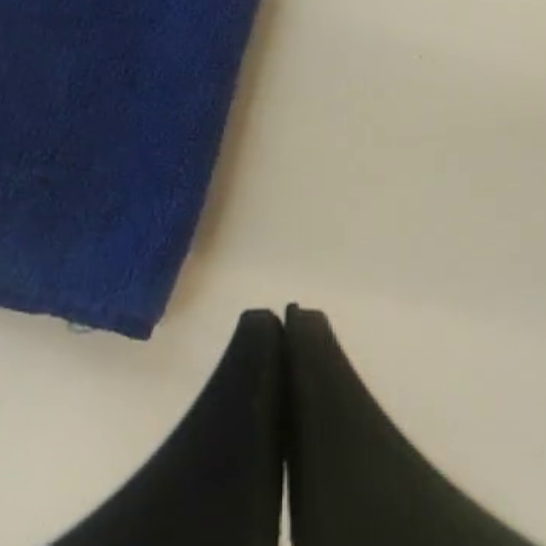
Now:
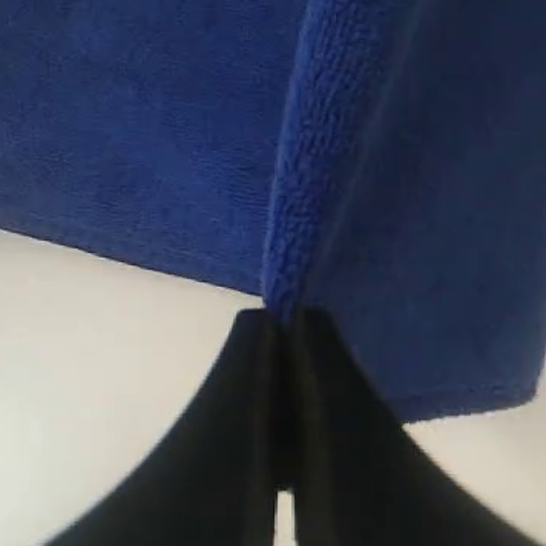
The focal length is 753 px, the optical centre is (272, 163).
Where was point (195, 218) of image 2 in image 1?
out of view
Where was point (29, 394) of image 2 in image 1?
out of view
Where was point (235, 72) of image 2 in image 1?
out of view
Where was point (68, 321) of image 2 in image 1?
out of view
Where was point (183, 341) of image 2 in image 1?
out of view
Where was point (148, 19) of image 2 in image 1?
out of view
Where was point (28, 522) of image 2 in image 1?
out of view
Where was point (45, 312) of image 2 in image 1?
out of view
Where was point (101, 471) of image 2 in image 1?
out of view
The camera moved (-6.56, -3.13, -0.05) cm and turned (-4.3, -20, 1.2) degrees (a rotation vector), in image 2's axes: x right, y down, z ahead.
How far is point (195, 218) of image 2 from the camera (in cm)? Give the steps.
Match in image 1: out of view, so can't triangulate
Depth ≈ 22.9 cm
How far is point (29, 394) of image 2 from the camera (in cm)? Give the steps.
Match in image 1: out of view, so can't triangulate
Depth ≈ 25.5 cm
